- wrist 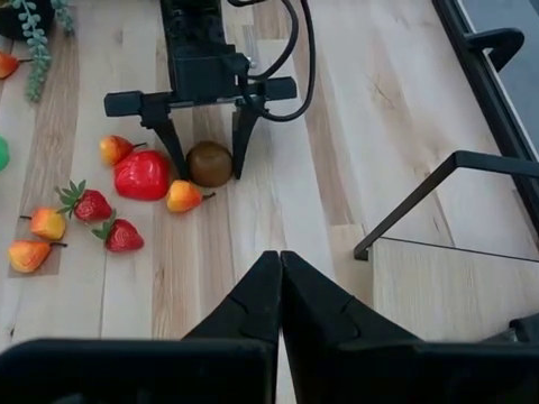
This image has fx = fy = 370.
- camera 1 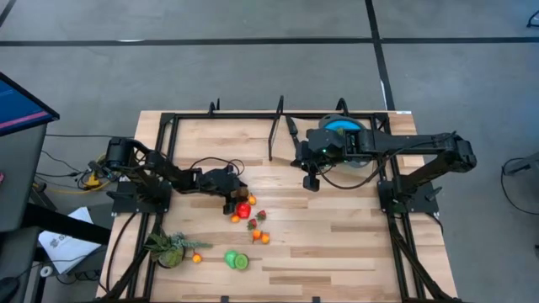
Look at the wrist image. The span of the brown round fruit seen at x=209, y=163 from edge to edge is 1.8 inches.
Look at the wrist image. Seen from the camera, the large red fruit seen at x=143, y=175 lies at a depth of 14.4 inches.
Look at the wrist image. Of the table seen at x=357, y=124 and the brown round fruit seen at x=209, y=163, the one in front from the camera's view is the brown round fruit.
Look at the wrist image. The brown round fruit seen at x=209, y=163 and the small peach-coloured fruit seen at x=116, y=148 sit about 3.9 inches from each other.
